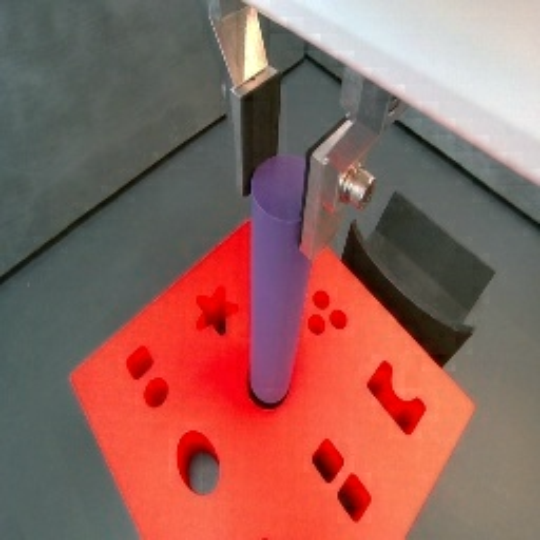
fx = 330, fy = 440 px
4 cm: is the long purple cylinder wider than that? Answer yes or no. no
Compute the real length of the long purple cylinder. 14.7 cm
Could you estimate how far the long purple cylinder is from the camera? 15.5 cm
